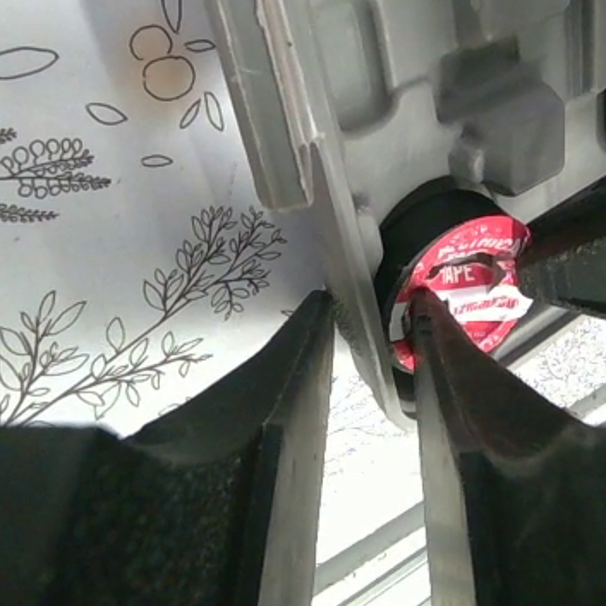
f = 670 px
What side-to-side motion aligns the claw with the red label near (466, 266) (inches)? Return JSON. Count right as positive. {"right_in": 1}
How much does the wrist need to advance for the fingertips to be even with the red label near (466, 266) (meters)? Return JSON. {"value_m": 0.01}
